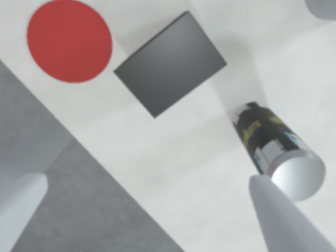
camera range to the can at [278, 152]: 22 cm
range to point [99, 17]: 29 cm
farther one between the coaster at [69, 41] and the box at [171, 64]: The coaster
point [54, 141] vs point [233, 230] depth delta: 26 cm
